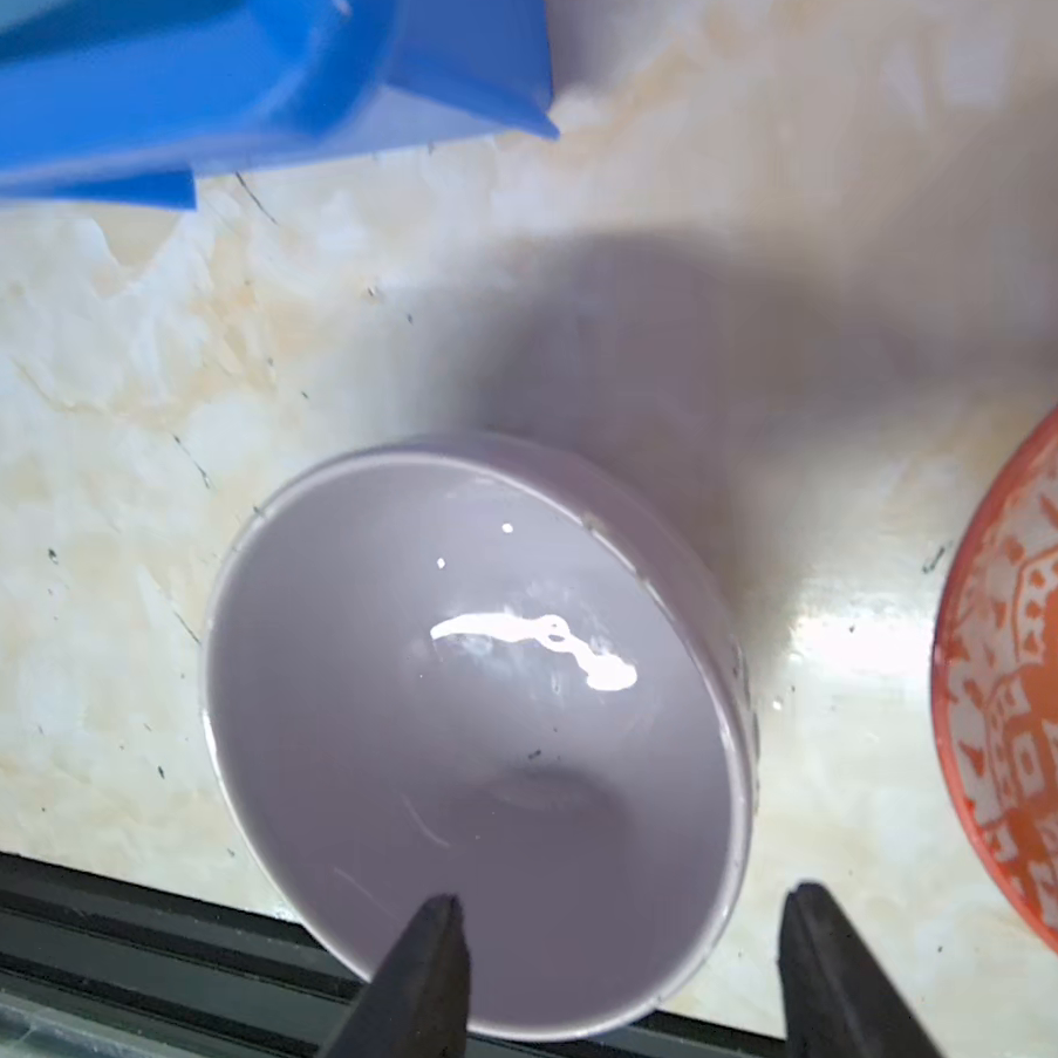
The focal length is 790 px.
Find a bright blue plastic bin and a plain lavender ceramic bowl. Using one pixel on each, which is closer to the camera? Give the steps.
Bright blue plastic bin: at (345, 31), depth ~ 8.9 cm
Plain lavender ceramic bowl: at (478, 675), depth ~ 21.9 cm
Compare the depths: 8.9 < 21.9
Answer: bright blue plastic bin
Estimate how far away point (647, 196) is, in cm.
17.7
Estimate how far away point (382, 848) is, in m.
0.185
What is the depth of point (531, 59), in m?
0.164
